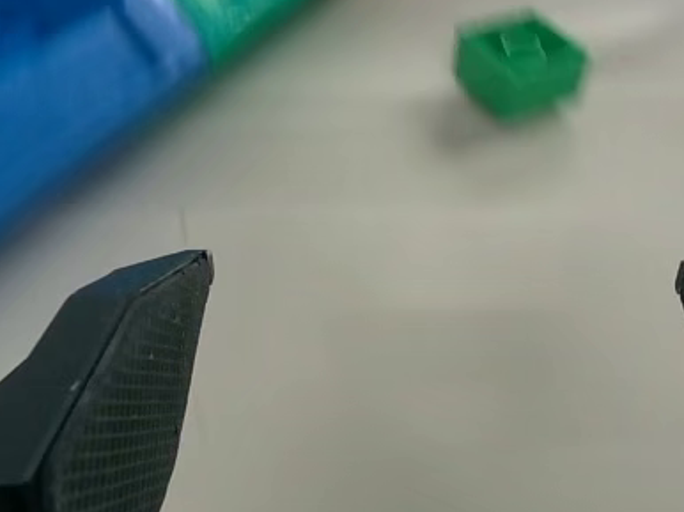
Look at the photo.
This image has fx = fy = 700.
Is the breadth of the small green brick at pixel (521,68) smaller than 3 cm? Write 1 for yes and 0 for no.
0

